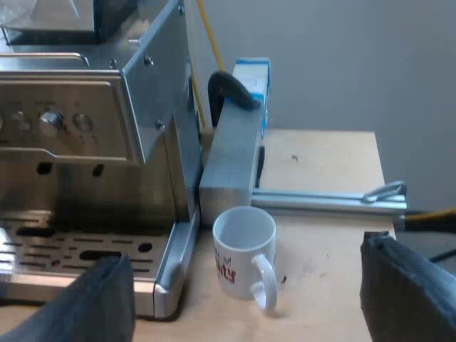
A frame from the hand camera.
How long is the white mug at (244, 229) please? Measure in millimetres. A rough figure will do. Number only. 121
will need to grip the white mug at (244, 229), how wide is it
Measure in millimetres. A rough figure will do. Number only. 75
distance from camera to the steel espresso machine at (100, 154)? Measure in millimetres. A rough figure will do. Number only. 443
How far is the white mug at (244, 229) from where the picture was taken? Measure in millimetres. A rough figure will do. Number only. 601
